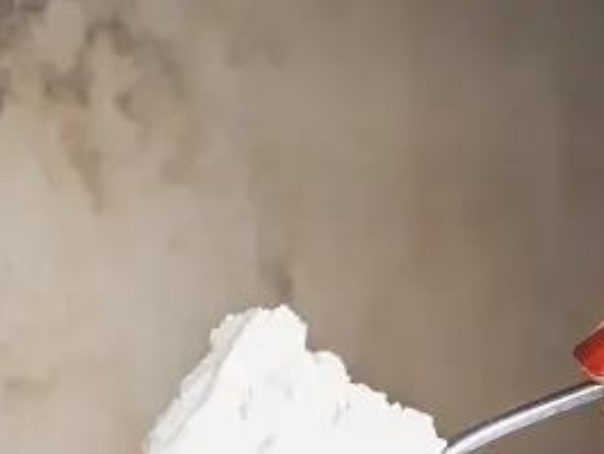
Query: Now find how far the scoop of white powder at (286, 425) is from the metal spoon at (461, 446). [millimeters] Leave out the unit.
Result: 75
